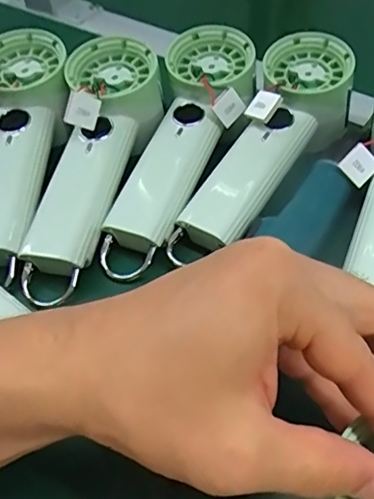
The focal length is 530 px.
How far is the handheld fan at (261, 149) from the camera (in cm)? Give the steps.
Opposite edges: (305, 32), (180, 266)
True span ≈ 18.1 cm
Apparent span = √((305 - 180)² + (266 - 32)²) = 265 px
Depth = focal length · true span / apparent span = 530 · 18.1 / 265 = 36.2 cm
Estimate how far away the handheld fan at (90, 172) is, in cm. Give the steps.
Opposite edges: (121, 36), (56, 306)
True span ≈ 17.8 cm
Apparent span = √((121 - 56)² + (306 - 36)²) = 278 px
Depth = focal length · true span / apparent span = 530 · 17.8 / 278 = 33.9 cm
